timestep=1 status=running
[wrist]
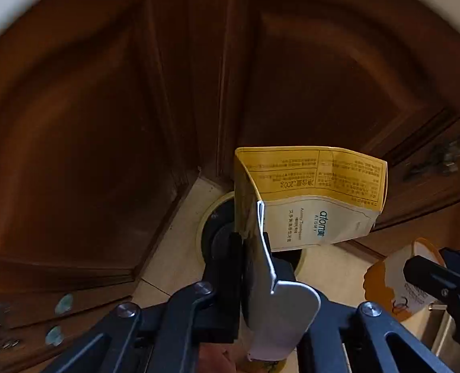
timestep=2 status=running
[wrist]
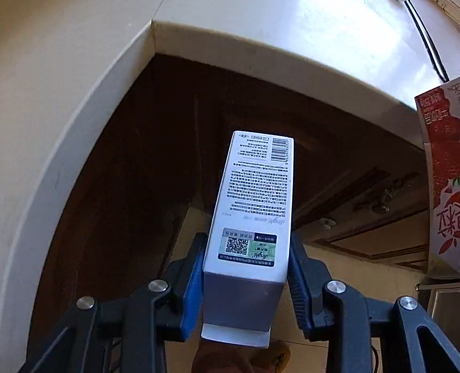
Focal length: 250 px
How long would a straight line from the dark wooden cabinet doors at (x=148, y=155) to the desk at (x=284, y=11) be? 256 mm
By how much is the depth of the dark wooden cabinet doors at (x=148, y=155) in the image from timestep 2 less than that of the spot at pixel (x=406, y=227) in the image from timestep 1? 67 mm
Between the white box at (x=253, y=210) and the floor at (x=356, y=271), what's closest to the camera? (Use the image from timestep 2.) the white box
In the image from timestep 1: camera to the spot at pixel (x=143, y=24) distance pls 186 mm
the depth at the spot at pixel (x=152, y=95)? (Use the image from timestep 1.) 289 mm
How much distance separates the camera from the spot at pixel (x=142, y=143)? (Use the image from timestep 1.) 333 mm
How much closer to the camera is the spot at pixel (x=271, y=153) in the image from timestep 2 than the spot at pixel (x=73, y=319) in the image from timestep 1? 179 mm
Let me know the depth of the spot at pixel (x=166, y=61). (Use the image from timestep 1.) 267 mm
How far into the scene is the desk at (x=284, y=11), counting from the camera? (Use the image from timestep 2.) 190 mm
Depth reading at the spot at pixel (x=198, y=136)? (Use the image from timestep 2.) 370 mm
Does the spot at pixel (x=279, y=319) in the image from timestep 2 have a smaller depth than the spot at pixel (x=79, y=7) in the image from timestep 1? no
